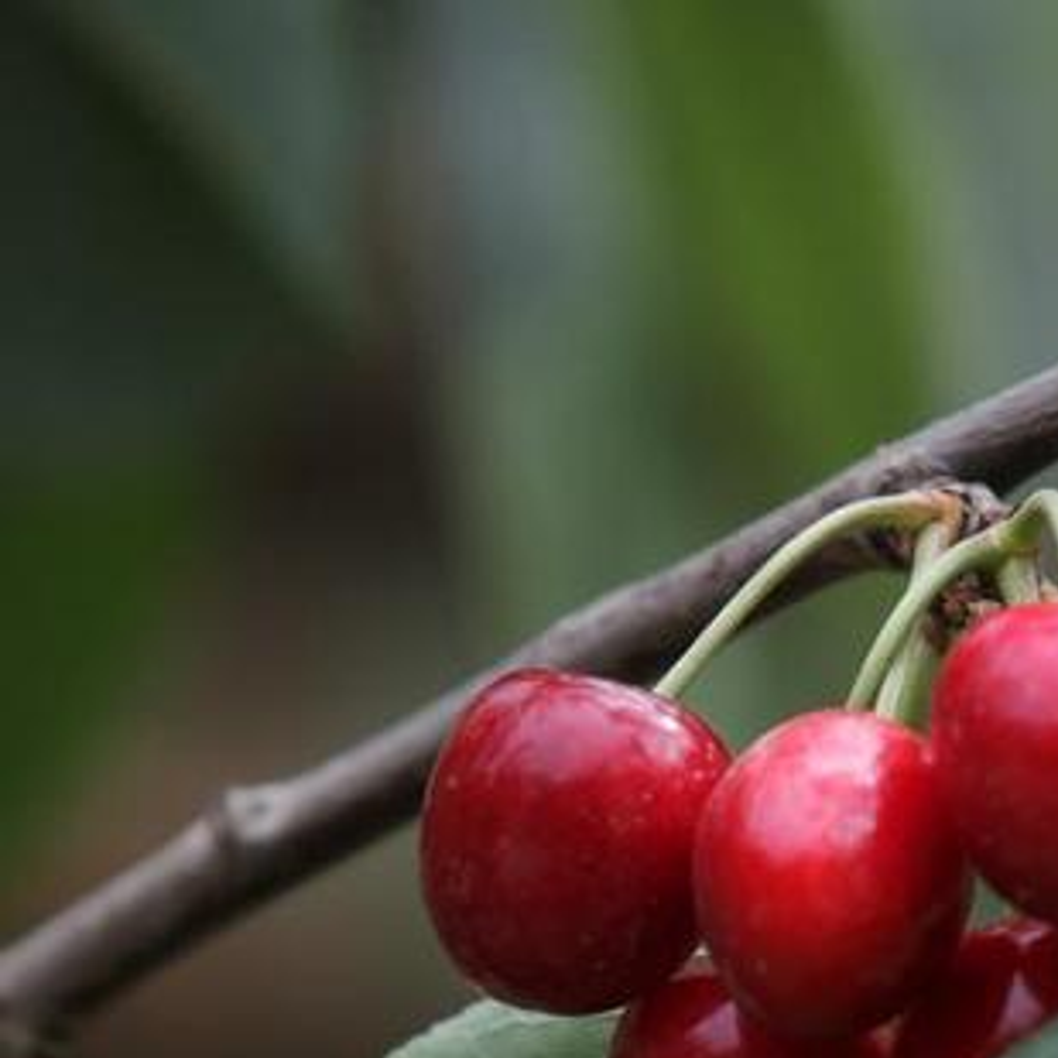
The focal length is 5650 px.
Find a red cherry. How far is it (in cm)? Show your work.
Location: (566, 840)
Endpoints: (542, 1008), (590, 679)
Apparent span = √((590 − 542)² + (1008 − 679)²) = 332 px
True span ≈ 2.4 cm
Depth = focal length × true span / apparent span = 5650 × 2.4 / 332 = 40.8 cm
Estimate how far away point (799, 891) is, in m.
0.38
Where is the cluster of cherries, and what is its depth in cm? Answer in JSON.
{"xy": [847, 902], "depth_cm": 37.7}
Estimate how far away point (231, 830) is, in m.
0.53
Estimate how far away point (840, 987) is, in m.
0.38
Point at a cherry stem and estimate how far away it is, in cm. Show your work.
Location: (792, 563)
Endpoints: (655, 686), (943, 494)
Apparent span = √((943 − 655)² + (686 − 494)²) = 346 px
True span ≈ 2.5 cm
Depth = focal length × true span / apparent span = 5650 × 2.5 / 346 = 40.8 cm
